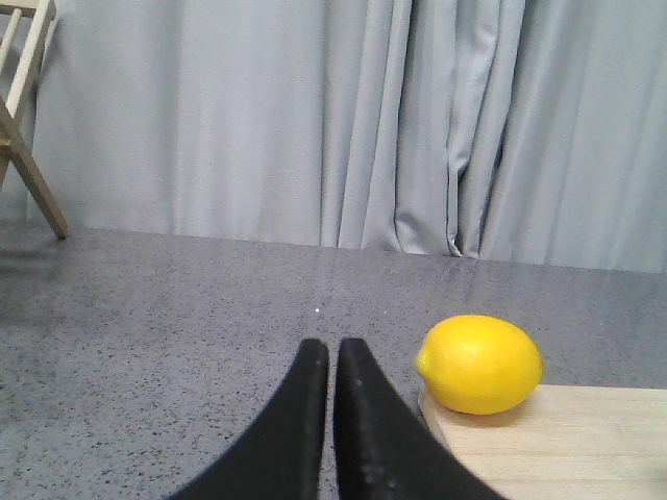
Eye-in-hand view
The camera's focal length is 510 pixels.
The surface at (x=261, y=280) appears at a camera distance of 22.6 inches.
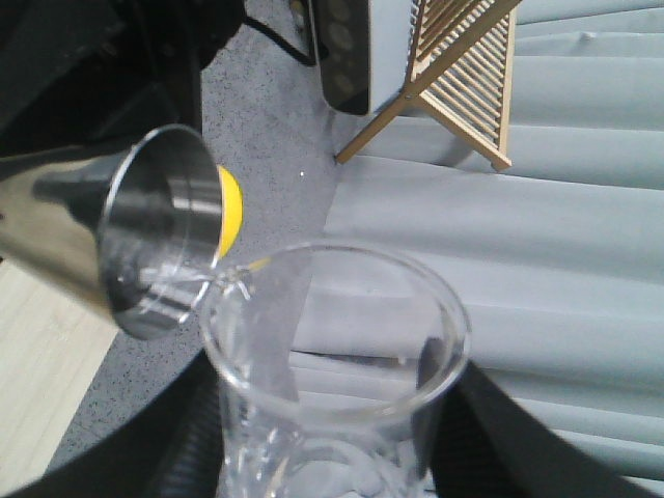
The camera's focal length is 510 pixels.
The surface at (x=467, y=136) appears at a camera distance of 29.1 inches.
